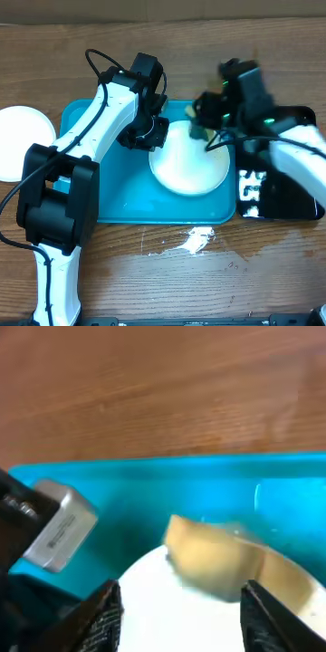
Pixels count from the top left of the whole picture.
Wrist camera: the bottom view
- side offset from the gripper to the tan sponge seen at column 209, row 563: 18 mm to the right
- forward gap from the gripper tips along the approach axis to the tan sponge seen at column 209, row 563: 72 mm
